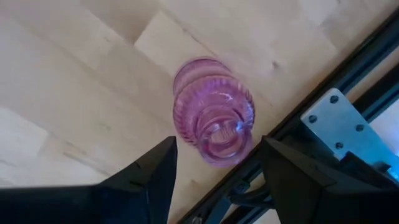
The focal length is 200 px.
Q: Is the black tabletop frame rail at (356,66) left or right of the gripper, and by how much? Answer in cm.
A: right by 15 cm
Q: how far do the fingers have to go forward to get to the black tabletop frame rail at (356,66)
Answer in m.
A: around 0.12 m
